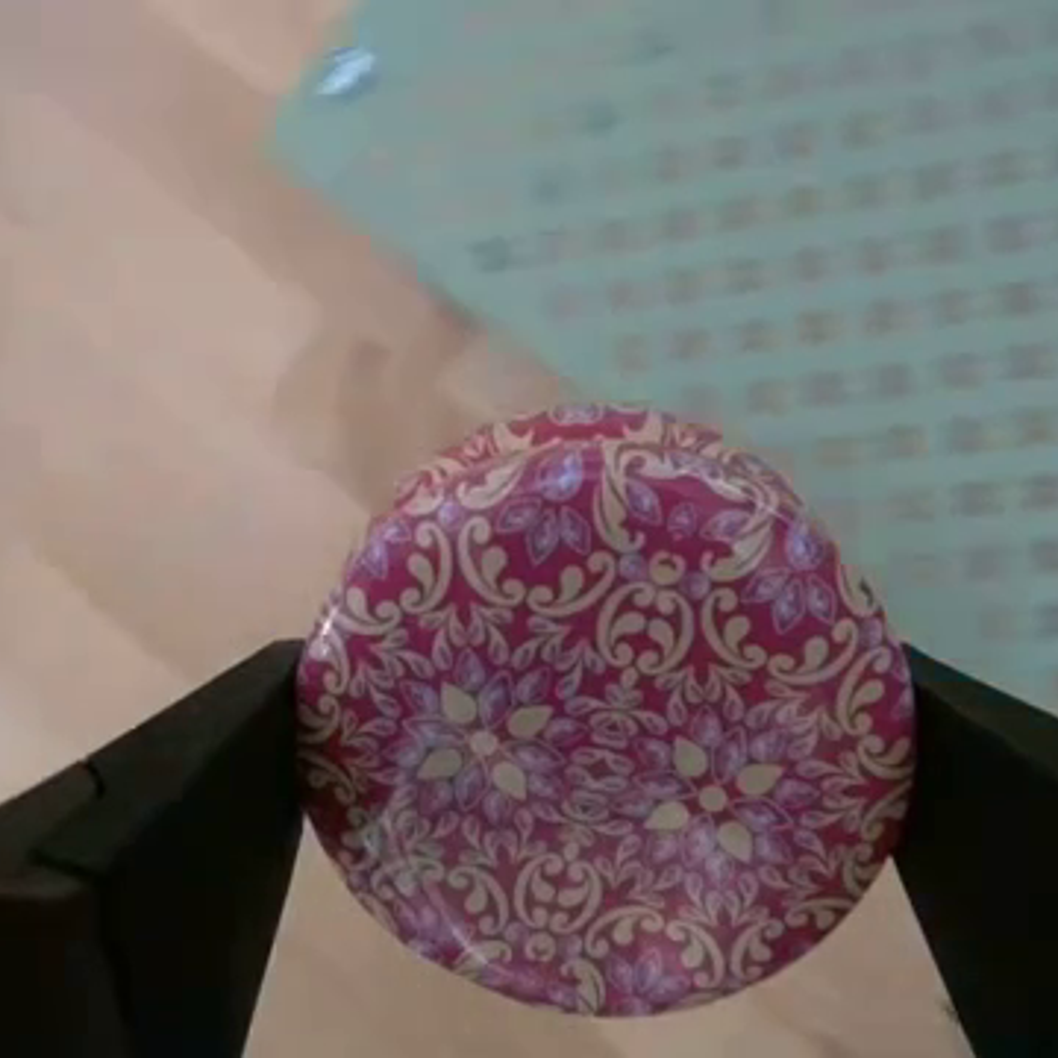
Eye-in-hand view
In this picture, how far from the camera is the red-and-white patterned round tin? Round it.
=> 9 centimetres
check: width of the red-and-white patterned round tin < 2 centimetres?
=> nope
